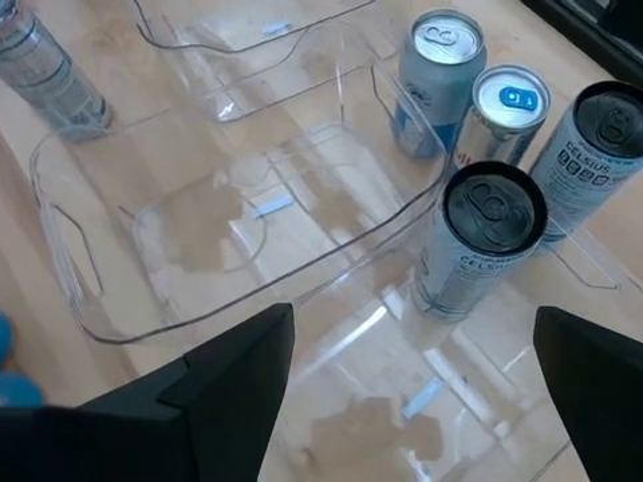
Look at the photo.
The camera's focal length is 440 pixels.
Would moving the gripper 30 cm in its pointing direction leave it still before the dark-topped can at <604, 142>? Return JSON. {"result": false}
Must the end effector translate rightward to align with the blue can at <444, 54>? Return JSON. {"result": true}
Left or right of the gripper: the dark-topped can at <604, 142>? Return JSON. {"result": "right"}
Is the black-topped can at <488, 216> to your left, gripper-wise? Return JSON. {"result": false}
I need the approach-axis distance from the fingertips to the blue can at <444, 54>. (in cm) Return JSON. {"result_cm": 24.1}
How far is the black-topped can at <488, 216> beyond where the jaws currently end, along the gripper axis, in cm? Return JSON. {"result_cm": 11.8}
